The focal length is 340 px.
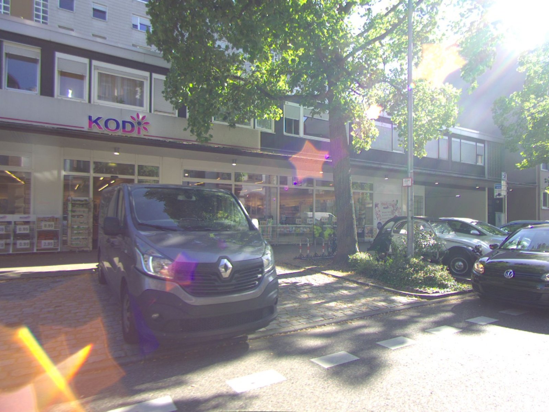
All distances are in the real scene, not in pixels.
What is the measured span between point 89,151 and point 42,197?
2.12 meters

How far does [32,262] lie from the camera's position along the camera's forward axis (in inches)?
334

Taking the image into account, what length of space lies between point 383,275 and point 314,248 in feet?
17.8

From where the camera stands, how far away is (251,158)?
14048mm

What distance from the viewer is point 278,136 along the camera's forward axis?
52.2ft

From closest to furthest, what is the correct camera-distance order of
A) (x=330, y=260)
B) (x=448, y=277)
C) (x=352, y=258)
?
1. (x=448, y=277)
2. (x=352, y=258)
3. (x=330, y=260)

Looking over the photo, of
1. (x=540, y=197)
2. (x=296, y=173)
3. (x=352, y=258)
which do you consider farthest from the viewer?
(x=540, y=197)

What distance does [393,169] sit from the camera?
1726cm

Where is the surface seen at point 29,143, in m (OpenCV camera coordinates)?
(-7.93, -1.95, 10.64)

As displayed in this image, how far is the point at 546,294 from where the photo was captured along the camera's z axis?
17.8 feet

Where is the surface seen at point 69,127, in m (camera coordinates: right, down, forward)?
(-5.92, -2.18, 9.54)

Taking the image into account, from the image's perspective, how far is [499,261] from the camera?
5892mm

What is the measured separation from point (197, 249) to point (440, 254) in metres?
8.14

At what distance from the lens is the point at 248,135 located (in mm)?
12746

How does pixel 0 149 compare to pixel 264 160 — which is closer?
pixel 0 149

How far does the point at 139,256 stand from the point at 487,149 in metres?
29.0

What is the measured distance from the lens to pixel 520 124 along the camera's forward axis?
19.8 meters

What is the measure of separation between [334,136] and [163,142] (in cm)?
551

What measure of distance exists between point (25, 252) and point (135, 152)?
4726 millimetres

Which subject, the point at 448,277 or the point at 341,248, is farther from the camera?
the point at 341,248

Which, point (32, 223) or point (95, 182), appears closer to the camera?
point (32, 223)

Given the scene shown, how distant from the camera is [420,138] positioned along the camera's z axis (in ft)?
35.5

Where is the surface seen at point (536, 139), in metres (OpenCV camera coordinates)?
(13.36, -3.24, 17.87)
